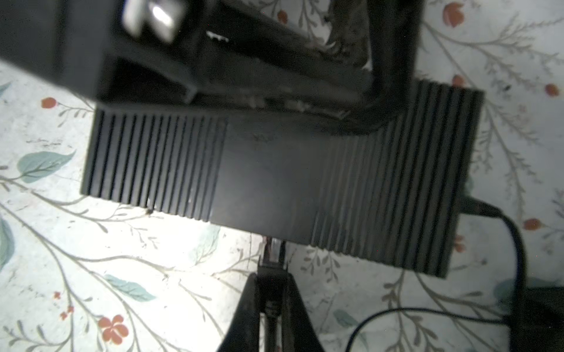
Q: Looking at this photo, what's the depth of point [189, 233] (metres)? Digits only.
A: 0.101
Q: Find the depth of point [450, 122]. Give it in metres. Digits only.
A: 0.074
Q: depth of point [329, 309]
Give it in metres. Digits only.
A: 0.100
